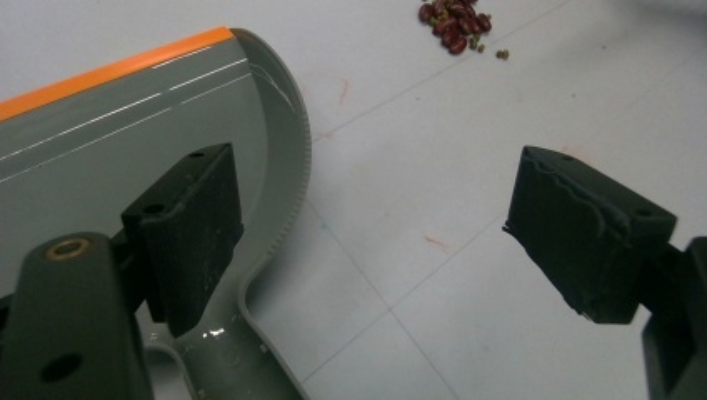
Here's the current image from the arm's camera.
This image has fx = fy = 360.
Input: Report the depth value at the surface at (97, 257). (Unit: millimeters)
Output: The surface at (97, 257) lies at roughly 66 millimeters from the camera.
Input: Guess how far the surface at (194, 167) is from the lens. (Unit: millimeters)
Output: The distance between the lens and the surface at (194, 167) is 88 millimeters.
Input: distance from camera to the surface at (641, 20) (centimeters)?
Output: The distance from the camera to the surface at (641, 20) is 29.0 centimeters.
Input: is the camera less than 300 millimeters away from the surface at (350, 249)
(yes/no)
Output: Yes.
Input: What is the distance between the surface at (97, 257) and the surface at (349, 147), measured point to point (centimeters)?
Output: As the crow flies, the surface at (97, 257) to the surface at (349, 147) is 14.5 centimeters.
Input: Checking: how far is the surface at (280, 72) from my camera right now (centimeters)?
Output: From the lens, the surface at (280, 72) is about 20.2 centimeters away.
